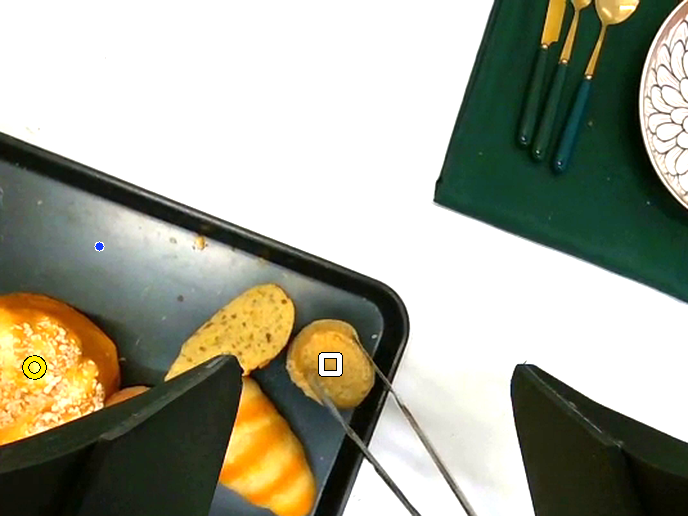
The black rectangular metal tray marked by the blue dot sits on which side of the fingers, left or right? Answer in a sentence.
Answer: The answer is left.
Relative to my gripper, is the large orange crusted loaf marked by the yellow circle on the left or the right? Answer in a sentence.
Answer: For the large orange crusted loaf marked by the yellow circle, it's left.
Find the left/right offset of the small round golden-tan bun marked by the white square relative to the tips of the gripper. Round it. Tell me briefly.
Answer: Around 4 cm to the left.
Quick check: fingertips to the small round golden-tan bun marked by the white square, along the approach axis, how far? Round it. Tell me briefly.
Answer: 12 cm more.
